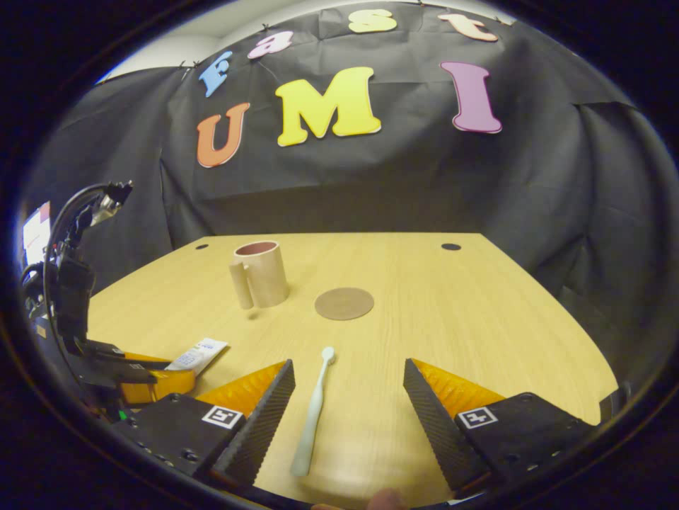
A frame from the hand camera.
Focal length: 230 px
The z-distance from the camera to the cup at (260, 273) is 0.33 m.
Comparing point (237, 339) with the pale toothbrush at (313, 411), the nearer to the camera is the pale toothbrush at (313, 411).
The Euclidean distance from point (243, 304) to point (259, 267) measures 0.07 m.
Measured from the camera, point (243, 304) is 0.31 m away.
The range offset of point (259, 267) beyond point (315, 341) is 0.06 m.
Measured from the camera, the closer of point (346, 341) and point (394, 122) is point (346, 341).
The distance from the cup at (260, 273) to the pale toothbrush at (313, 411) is 0.23 m.
